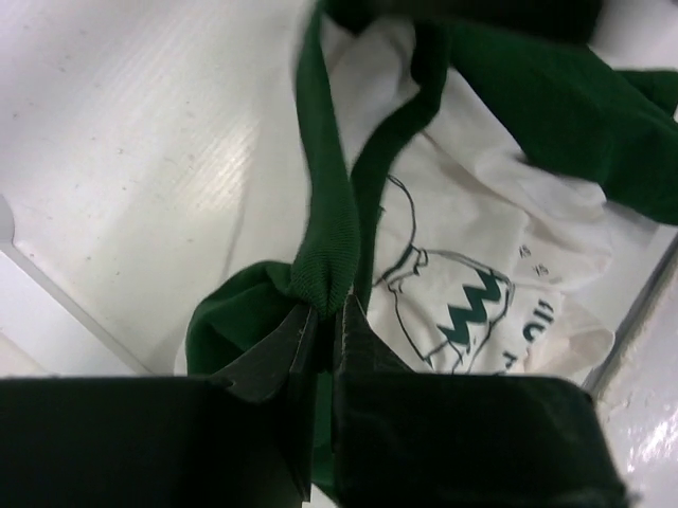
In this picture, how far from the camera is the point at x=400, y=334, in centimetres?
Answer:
Its depth is about 25.6 centimetres.
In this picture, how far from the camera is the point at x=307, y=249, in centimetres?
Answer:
Its depth is about 13.8 centimetres.
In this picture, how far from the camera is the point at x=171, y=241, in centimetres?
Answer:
Its depth is about 24.5 centimetres.
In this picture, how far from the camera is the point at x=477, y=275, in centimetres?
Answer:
Its depth is about 25.5 centimetres.
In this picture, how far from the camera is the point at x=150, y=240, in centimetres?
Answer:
Its depth is about 24.2 centimetres.
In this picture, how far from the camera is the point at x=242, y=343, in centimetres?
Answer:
Its depth is about 13.7 centimetres.
